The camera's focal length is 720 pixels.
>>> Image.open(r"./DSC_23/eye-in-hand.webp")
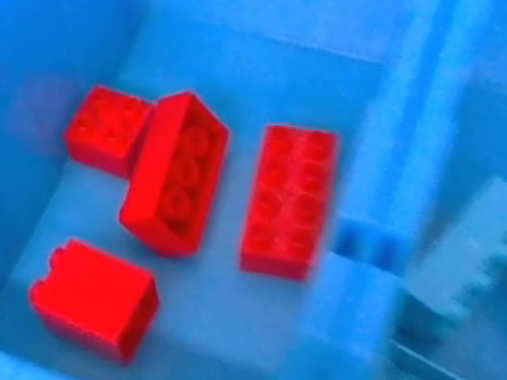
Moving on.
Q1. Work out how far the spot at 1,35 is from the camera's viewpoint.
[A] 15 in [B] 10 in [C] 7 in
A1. B

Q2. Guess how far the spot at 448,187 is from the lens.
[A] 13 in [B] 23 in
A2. A

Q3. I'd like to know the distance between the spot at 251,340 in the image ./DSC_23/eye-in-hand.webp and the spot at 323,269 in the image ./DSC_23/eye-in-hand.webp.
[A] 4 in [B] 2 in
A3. A

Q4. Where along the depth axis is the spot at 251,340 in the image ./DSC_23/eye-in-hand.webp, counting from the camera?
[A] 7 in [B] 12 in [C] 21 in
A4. B

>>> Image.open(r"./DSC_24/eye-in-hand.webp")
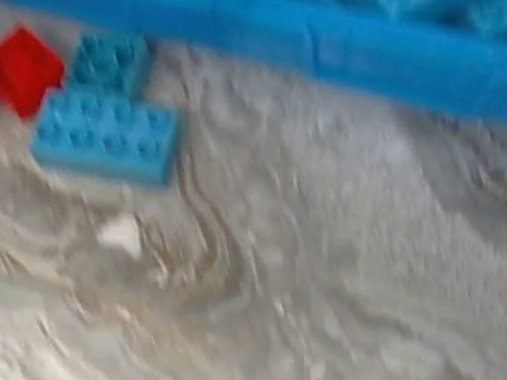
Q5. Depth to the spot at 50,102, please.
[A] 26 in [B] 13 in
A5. B

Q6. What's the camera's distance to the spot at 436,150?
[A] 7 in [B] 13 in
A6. B

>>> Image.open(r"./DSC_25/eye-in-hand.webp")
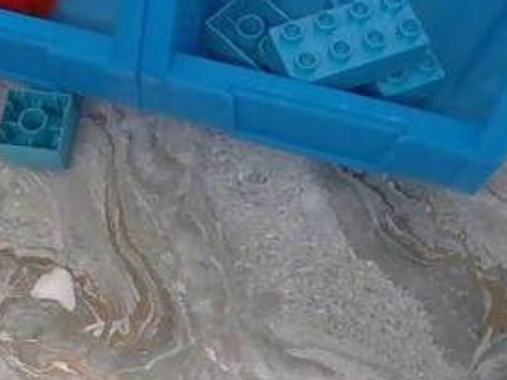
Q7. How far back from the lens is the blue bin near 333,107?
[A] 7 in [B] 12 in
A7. B

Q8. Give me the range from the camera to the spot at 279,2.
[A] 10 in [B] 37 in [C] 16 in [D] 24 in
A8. C

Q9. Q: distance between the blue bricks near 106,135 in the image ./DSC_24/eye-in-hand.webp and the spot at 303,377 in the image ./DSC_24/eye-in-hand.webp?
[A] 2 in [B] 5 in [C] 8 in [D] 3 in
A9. B

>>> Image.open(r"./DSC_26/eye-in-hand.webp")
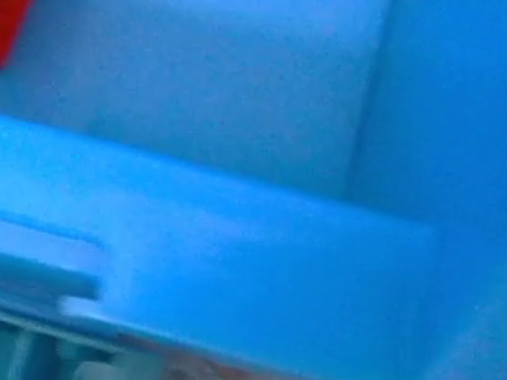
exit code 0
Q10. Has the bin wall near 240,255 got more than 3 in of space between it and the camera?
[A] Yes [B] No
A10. B

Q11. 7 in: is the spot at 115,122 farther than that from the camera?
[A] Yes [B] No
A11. B

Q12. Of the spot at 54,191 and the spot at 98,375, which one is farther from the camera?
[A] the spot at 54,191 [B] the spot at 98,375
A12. B

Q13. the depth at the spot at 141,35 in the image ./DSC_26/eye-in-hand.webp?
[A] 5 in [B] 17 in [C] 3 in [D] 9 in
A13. A

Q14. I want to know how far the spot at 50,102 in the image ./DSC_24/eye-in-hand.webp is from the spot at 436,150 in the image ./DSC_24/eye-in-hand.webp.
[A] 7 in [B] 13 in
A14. A

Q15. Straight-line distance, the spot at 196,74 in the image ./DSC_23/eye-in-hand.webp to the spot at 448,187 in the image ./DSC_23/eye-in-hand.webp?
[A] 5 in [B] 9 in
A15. A

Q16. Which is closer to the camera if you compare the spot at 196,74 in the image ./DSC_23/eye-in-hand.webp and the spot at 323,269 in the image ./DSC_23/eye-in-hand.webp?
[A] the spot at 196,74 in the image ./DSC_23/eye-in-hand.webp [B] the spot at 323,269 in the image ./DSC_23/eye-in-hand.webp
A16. B

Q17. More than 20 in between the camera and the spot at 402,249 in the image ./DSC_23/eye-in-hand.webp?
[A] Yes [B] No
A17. B

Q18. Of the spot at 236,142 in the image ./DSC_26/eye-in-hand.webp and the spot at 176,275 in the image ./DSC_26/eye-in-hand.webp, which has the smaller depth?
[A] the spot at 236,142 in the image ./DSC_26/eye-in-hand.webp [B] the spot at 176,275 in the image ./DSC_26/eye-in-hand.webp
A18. B

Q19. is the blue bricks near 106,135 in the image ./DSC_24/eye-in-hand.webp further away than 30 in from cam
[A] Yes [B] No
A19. B

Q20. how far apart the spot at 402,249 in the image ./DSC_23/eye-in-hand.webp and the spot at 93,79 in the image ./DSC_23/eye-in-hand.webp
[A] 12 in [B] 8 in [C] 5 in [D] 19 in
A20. B

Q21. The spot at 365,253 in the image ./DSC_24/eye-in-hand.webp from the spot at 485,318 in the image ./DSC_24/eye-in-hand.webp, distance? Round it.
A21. 2 in

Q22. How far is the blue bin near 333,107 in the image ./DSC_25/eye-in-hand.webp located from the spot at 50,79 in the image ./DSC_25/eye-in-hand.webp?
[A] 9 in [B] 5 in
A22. B

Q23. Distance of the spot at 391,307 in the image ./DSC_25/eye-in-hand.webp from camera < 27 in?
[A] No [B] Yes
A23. B

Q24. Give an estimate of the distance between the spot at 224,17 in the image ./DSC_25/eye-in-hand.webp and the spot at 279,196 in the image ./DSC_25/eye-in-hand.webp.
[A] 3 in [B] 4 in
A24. B

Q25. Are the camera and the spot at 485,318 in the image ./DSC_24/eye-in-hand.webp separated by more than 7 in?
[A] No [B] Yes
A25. B

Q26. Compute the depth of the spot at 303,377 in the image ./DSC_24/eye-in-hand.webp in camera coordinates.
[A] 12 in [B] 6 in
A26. A

